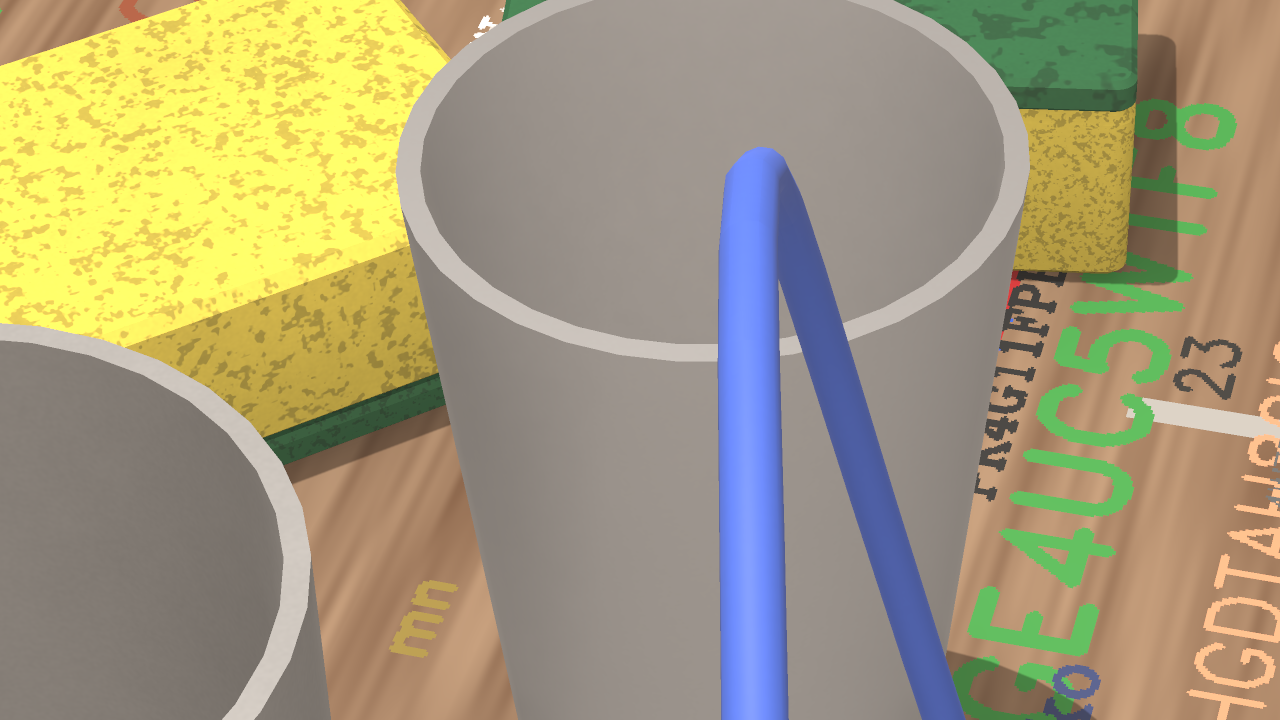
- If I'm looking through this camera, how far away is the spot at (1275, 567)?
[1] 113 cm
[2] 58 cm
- 2
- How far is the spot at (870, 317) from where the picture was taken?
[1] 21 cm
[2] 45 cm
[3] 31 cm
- 2
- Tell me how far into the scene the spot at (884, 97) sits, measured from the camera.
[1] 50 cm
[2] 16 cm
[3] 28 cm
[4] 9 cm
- 1
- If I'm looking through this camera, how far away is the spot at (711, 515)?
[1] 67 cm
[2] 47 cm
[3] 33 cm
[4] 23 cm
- 2
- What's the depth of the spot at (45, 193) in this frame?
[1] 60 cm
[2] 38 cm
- 1
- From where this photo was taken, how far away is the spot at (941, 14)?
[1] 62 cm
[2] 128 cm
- 1
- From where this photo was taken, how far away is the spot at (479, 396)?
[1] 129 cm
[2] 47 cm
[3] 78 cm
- 2
